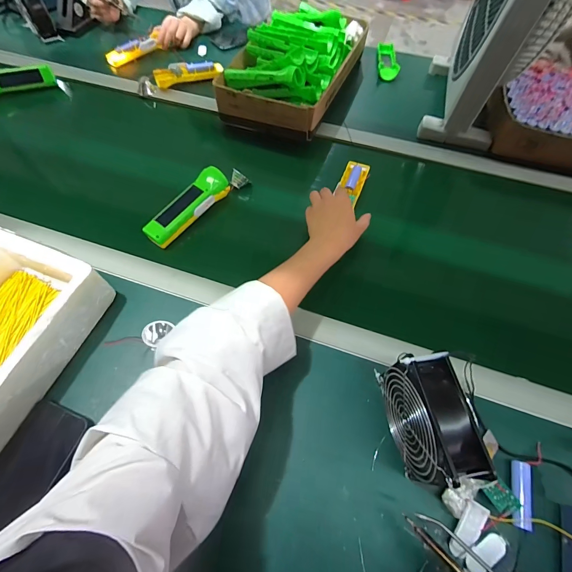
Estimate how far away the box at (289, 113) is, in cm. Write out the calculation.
Edge pixels: (221, 119), (365, 22)
Real size ≈ 39.0 cm
Size in the image = sqrt((365 - 221)^2 + (119 - 22)^2) = 174 px
Focal length ≈ 310 px
Depth = focal length * real size / size in the image = 310 * 39.0 / 174 = 69.5 cm
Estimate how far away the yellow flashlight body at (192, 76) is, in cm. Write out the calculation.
Edge pixels: (154, 79), (222, 66)
Real size ≈ 17.0 cm
Size in the image = sqrt((222 - 154)^2 + (79 - 66)^2) = 69 px
Depth = focal length * real size / size in the image = 310 * 17.0 / 69 = 76.4 cm
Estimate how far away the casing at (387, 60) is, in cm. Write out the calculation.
Edge pixels: (387, 43), (388, 82)
Real size ≈ 10.3 cm
Size in the image = sqrt((388 - 387)^2 + (82 - 43)^2) = 39 px
Depth = focal length * real size / size in the image = 310 * 10.3 / 39 = 81.9 cm
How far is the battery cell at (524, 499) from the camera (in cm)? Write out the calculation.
Edge pixels: (520, 461), (523, 530)
Real size ≈ 7.8 cm
Size in the image = sqrt((523 - 520)^2 + (530 - 461)^2) = 69 px
Depth = focal length * real size / size in the image = 310 * 7.8 / 69 = 35.0 cm
